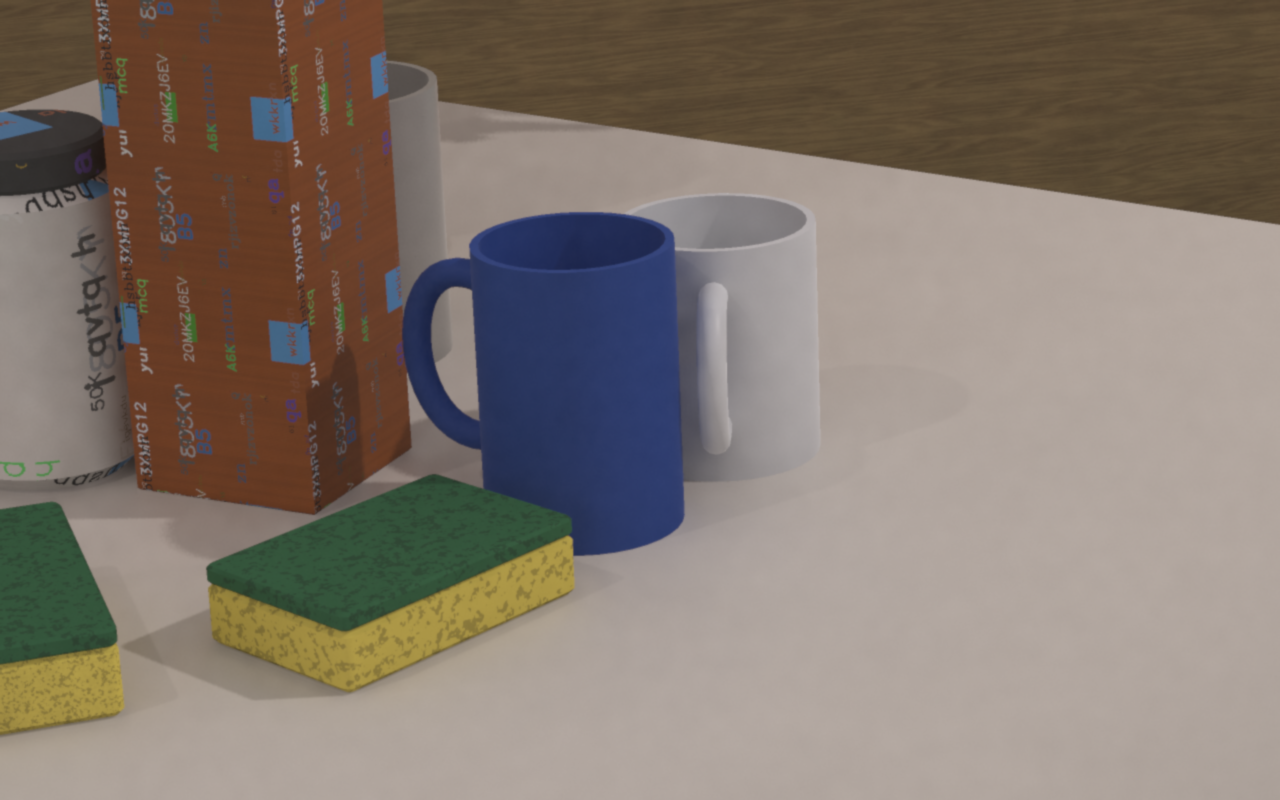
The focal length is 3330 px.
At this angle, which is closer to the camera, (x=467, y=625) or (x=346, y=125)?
(x=467, y=625)

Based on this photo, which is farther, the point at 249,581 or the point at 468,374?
the point at 468,374

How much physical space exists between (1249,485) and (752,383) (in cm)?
17.2

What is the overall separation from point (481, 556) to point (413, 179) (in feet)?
0.86

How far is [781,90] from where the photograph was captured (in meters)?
3.89

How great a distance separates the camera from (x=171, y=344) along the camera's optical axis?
3.738ft

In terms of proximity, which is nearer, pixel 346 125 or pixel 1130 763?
pixel 1130 763

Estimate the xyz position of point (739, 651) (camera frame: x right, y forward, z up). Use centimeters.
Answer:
(3.0, 101.8, -7.7)

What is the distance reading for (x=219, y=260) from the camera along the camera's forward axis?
3.672 ft

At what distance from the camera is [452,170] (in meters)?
1.54

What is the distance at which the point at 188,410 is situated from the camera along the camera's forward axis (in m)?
1.15

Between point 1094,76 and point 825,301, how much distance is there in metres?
2.72

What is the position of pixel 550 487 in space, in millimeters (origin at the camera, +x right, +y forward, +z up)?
(-29, 1088, -29)

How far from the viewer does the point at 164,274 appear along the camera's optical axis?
1131 millimetres

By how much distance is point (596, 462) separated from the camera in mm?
1084

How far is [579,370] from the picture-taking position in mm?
1072

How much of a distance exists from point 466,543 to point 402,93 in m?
0.31

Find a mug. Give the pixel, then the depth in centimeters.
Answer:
(744, 332), 113.5 centimeters
